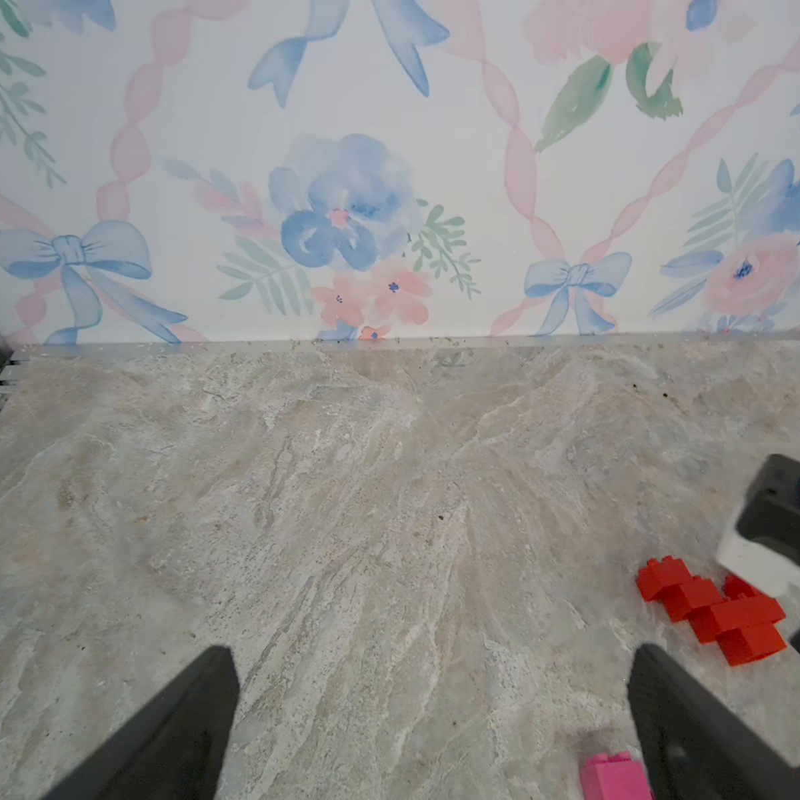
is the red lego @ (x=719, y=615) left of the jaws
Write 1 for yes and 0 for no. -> 0
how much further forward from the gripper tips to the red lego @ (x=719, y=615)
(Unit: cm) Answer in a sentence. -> The red lego @ (x=719, y=615) is 18.6 centimetres ahead.
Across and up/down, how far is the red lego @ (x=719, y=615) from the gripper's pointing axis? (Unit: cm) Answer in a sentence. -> Move the gripper 22.7 centimetres to the right and 21.3 centimetres down.
